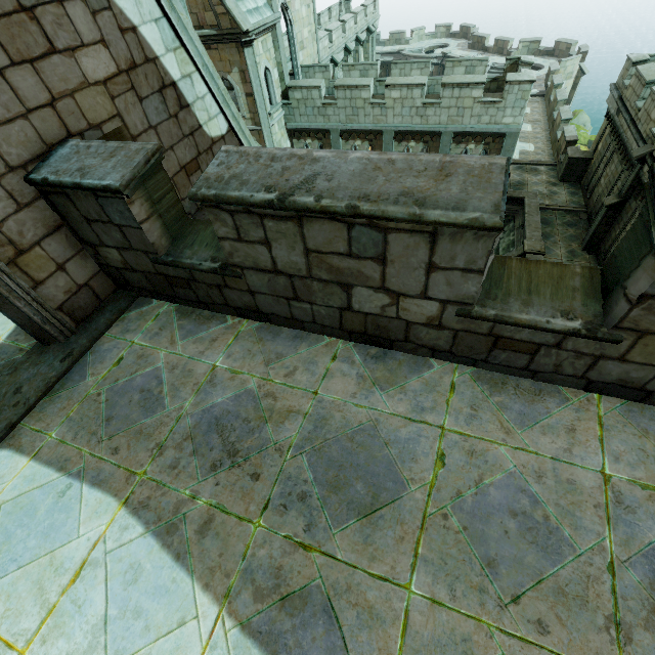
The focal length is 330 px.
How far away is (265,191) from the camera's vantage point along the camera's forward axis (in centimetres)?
255

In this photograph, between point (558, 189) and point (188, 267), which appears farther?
point (558, 189)

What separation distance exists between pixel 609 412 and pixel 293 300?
3015mm

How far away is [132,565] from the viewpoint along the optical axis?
2471 millimetres

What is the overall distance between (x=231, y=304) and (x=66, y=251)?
6.62 ft

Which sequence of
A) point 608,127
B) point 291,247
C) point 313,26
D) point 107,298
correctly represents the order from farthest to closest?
point 313,26
point 608,127
point 107,298
point 291,247

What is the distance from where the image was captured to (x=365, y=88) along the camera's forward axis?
17.3 metres

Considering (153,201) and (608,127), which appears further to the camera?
(608,127)

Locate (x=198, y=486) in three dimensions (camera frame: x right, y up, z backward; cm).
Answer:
(-110, -135, -279)

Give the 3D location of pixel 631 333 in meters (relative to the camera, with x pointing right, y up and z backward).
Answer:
(2.18, -0.04, -2.35)

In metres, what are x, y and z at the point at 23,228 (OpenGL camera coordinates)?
(-3.14, 1.02, -3.38)

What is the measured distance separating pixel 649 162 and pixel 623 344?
15.7 meters

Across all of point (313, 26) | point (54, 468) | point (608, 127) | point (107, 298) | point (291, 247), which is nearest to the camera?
point (291, 247)

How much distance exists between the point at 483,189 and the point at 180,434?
3242 mm

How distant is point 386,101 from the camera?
57.2 feet

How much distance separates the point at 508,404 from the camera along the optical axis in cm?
296

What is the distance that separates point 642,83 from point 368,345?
20825mm

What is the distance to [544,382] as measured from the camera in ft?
10.0

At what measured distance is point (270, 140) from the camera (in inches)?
742

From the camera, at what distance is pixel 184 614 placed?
2.25m

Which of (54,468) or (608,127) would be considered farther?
(608,127)

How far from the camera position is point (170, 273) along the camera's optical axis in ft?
12.4

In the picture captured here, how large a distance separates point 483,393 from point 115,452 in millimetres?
3481
